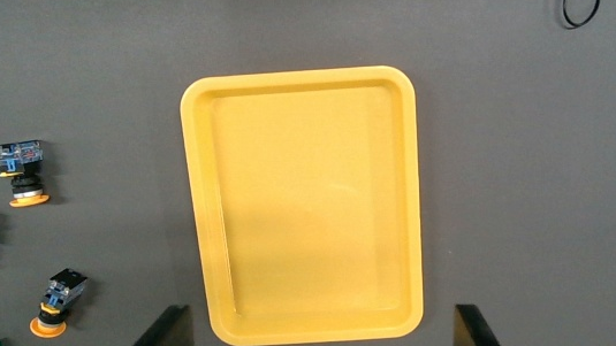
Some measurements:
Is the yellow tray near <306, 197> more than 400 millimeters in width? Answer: nope
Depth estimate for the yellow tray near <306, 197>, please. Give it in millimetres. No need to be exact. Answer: 551
